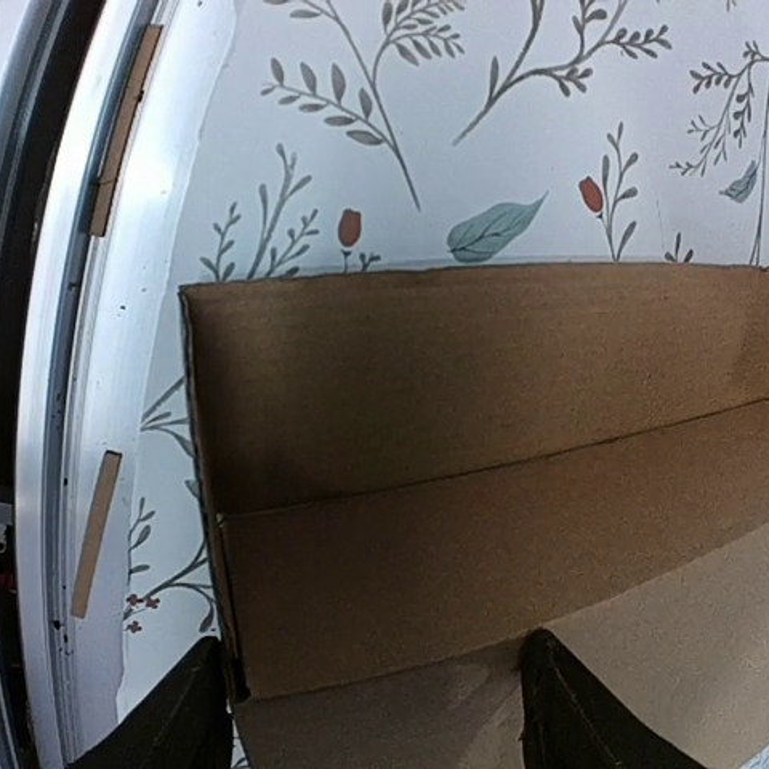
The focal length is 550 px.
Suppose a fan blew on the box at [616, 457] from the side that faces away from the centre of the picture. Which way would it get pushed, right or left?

Left

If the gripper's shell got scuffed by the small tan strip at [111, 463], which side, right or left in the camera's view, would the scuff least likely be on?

Right

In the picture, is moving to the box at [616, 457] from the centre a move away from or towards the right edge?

Towards

